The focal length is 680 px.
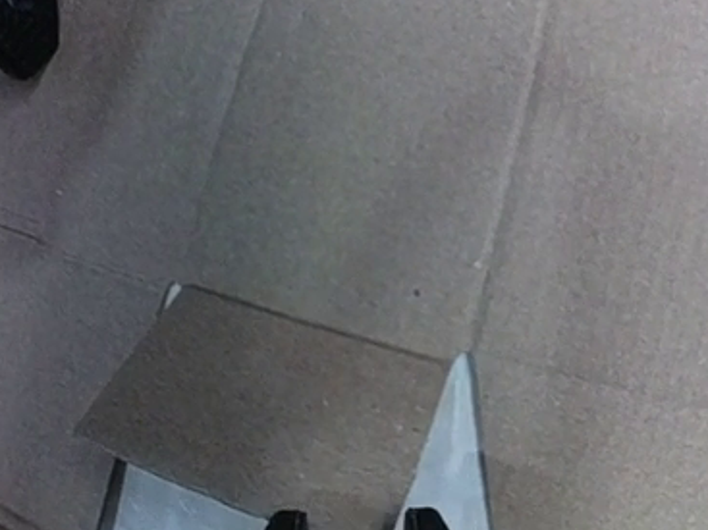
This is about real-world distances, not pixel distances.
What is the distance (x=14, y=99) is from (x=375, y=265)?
0.096m

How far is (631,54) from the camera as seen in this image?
12.4 cm

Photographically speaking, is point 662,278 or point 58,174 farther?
point 58,174

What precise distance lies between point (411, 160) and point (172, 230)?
0.050 metres

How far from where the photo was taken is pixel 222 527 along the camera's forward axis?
13.0 cm

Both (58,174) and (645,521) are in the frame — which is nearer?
(645,521)

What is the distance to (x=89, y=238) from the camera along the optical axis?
0.140 metres

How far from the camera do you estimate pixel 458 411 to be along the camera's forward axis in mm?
124

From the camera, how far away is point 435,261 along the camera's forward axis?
0.127 meters

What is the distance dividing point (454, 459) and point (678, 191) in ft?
0.216

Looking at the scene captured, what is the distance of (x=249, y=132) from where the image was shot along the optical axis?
13.5 cm

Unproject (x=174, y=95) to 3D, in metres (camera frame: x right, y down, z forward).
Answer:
(-0.038, -0.036, 0.139)

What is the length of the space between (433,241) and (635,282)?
0.039m

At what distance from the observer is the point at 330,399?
0.127 metres

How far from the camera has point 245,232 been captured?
133mm

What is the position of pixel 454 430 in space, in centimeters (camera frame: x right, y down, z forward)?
(1.9, 3.1, 12.4)

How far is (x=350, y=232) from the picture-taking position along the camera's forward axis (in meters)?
0.130

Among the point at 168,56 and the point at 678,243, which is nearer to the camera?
the point at 678,243

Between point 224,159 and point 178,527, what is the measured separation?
0.252 feet

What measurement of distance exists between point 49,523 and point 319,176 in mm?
98

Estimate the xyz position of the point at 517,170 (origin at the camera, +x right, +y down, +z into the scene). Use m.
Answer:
(0.031, -0.018, 0.125)
